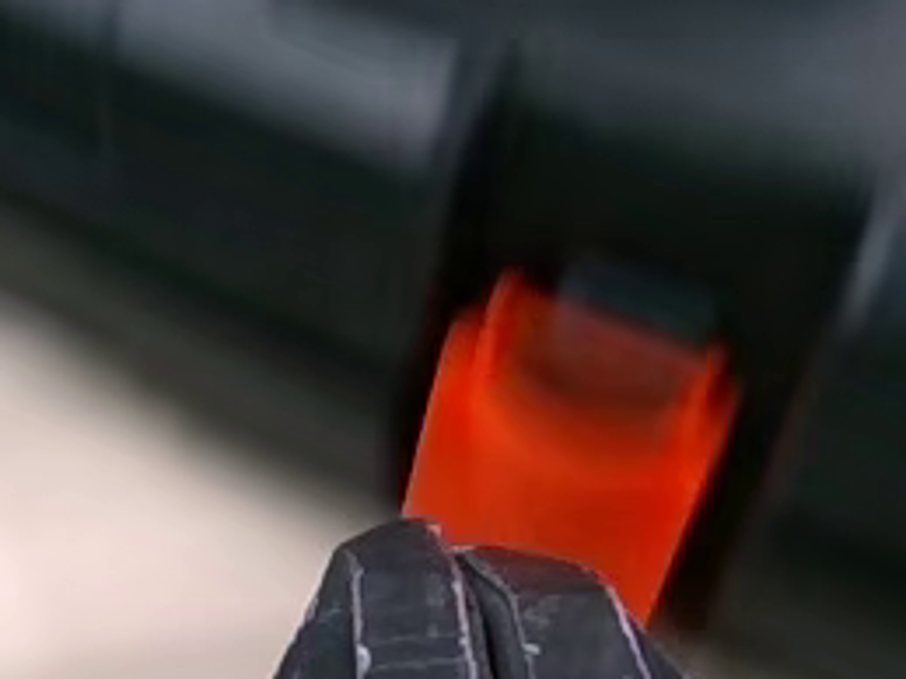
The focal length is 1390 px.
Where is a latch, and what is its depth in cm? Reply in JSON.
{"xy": [575, 446], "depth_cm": 12.9}
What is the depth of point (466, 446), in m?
0.134
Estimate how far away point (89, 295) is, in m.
0.166
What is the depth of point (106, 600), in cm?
15.4
